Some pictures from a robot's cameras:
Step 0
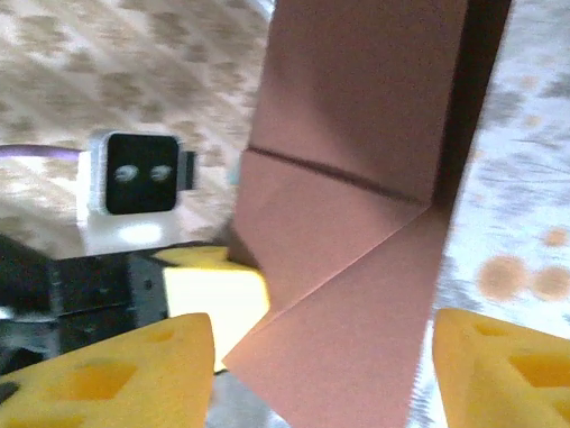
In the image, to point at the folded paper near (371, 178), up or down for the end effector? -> Up, in the camera frame.
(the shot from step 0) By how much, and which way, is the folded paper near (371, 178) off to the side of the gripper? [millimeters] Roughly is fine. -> 15 mm right to line up with the folded paper near (371, 178).
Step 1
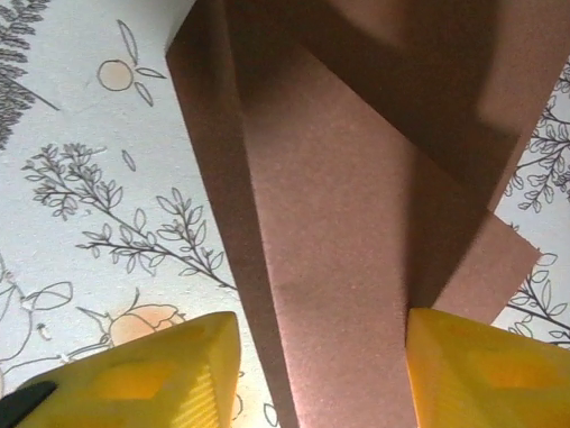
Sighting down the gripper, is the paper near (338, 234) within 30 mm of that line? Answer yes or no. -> Yes.
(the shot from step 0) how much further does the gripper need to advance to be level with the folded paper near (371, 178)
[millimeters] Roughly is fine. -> 47 mm ahead.
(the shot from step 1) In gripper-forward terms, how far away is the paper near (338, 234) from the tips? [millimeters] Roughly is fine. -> Something like 18 mm.
